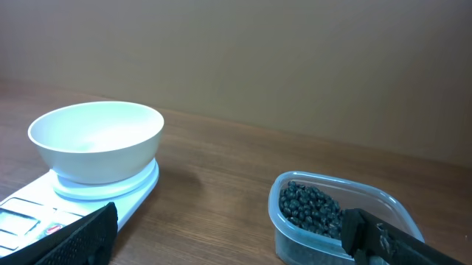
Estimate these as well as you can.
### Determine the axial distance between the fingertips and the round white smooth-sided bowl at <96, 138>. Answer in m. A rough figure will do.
0.28 meters from the fingertips.

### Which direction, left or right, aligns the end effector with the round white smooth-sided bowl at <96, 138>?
From what I can see, left.

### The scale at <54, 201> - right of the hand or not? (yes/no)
No.

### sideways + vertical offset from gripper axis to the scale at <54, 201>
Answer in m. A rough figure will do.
Move the gripper 0.23 meters left and 0.13 meters down.

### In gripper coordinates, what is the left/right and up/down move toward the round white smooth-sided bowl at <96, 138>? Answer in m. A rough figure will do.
Shift 0.23 meters left and 0.10 meters down.

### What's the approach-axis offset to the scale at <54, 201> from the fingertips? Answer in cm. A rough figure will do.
16 centimeters ahead.

